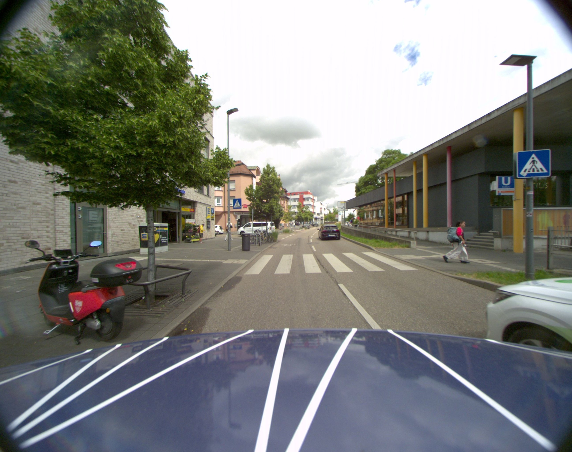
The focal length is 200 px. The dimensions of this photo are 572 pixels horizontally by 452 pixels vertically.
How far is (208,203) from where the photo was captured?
2050 cm

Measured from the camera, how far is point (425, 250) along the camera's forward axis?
1095cm

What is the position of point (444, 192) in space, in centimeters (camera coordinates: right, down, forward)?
(1102, -246, 1402)

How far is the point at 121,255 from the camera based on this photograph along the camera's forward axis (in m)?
9.83

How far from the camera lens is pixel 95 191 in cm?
337

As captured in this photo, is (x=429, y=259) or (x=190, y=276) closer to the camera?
(x=190, y=276)

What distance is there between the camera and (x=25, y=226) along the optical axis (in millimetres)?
6216

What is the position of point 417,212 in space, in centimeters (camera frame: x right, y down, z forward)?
(1039, -128, 1604)

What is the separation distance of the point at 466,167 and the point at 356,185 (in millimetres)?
39571

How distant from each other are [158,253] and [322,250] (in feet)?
30.6

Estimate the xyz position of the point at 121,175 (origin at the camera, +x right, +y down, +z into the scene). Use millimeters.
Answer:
(-2450, -777, 2978)

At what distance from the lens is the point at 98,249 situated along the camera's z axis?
917 centimetres

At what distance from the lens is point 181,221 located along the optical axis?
16322 millimetres

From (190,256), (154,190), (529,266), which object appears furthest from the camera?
(190,256)

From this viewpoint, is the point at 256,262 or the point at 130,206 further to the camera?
the point at 256,262

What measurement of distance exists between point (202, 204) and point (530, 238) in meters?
21.8

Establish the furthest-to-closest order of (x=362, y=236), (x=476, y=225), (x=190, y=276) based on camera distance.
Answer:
1. (x=362, y=236)
2. (x=476, y=225)
3. (x=190, y=276)

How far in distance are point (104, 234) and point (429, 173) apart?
66.8ft

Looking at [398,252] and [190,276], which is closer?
[190,276]

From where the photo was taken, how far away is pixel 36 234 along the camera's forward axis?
6.47 m

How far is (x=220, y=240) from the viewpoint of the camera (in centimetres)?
1985

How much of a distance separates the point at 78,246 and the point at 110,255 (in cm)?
143

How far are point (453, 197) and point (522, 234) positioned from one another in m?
4.77
